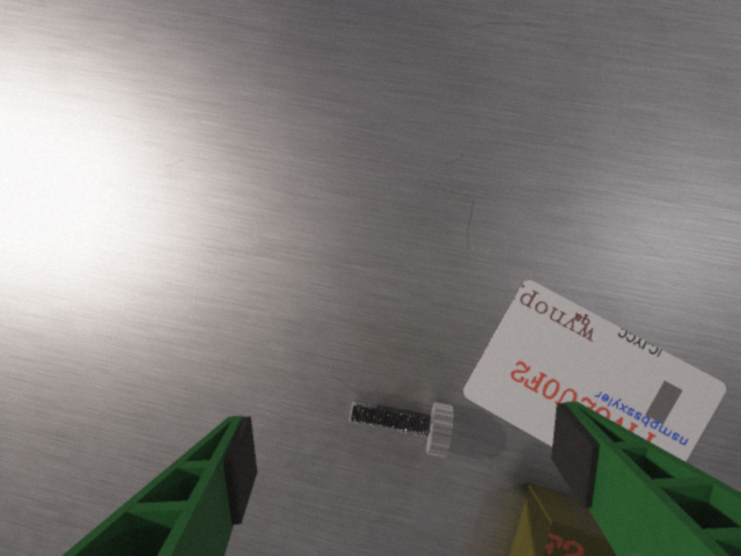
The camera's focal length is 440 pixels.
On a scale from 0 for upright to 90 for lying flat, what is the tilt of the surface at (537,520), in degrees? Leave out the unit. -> 0
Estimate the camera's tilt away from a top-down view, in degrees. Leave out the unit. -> 5
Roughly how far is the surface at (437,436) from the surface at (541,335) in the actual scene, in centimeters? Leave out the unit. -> 6
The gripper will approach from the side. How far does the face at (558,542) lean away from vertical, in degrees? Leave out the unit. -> 90
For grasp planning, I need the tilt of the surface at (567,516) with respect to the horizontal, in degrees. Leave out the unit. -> 90
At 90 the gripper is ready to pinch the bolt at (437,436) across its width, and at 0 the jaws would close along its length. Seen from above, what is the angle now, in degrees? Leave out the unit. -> 12
